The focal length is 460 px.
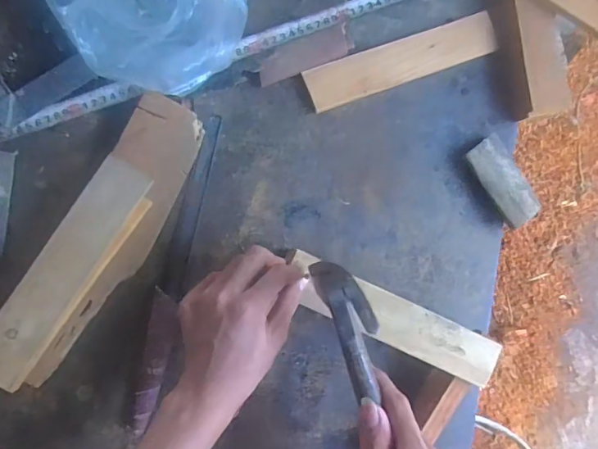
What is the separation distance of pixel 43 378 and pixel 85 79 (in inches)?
11.86

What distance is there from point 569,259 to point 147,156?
49.43 inches

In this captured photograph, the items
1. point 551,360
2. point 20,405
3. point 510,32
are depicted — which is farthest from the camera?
point 551,360

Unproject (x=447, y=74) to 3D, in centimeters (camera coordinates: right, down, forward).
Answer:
(17.2, -17.4, 53.1)

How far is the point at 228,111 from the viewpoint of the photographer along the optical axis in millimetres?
503

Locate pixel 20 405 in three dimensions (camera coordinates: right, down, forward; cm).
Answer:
(-27.9, 18.1, 45.9)

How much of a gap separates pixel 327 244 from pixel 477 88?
0.828ft

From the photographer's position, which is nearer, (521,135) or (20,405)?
(20,405)

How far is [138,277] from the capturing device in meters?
0.475

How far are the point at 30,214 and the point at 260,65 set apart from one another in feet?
0.940

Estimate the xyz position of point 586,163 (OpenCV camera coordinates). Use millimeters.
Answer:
(818, -173, 1302)

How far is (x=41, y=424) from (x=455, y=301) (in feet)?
1.485

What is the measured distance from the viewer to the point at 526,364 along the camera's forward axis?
1.273m

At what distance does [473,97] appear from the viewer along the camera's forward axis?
20.89 inches

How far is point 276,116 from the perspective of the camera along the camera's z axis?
50.9 centimetres

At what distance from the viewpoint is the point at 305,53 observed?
19.63 inches

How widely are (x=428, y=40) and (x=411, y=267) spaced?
259mm

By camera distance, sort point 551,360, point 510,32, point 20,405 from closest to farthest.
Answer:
point 20,405 → point 510,32 → point 551,360

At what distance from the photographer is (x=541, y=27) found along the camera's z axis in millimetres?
505

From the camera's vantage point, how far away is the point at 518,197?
0.504 meters

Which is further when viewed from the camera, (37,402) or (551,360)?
(551,360)

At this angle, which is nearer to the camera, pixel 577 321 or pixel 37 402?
pixel 37 402

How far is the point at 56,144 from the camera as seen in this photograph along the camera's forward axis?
48.3cm
